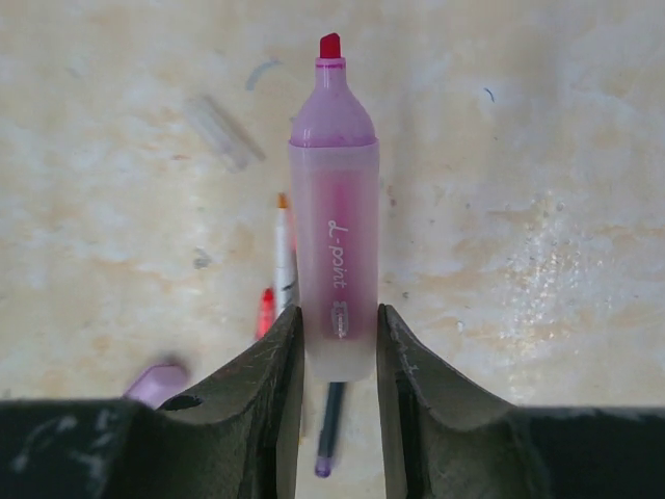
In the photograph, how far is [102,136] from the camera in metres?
0.244

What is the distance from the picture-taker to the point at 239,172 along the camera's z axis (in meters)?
0.229

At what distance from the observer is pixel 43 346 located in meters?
0.281

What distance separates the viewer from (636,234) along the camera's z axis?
0.190 m

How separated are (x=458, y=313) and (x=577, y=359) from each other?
0.195ft

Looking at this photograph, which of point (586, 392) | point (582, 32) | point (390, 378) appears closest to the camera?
point (390, 378)

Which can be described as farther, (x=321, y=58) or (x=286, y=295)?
(x=286, y=295)

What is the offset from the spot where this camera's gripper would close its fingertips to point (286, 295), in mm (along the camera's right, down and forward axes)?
(-27, 2, 78)

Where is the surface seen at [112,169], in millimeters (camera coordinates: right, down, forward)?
(-117, -43, 246)

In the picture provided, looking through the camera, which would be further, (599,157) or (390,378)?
(599,157)

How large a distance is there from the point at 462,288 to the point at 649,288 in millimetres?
82

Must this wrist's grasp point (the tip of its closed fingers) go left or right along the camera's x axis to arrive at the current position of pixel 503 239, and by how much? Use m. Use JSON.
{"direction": "right", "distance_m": 0.076}

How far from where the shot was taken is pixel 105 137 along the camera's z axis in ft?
0.800

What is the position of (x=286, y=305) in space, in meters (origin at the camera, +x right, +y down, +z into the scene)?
(-0.023, 0.028, 0.227)

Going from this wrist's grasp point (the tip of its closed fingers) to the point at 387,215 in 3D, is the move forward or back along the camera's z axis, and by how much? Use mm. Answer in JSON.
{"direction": "forward", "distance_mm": 67}

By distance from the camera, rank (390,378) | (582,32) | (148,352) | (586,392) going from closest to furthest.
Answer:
(390,378) → (582,32) → (586,392) → (148,352)

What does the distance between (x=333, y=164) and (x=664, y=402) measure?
0.662ft

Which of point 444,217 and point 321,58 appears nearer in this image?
point 321,58

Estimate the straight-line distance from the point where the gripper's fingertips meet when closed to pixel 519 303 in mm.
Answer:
103

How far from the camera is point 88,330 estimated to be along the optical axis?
0.886 feet

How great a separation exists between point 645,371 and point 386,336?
0.522 ft

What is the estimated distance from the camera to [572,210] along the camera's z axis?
19.5 cm

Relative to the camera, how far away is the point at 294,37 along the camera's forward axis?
0.691ft

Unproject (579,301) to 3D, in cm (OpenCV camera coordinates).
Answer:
(11.4, 2.4, 20.1)

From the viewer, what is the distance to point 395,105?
0.205m

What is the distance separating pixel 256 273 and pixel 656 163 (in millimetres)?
193

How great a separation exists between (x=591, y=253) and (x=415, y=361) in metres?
0.144
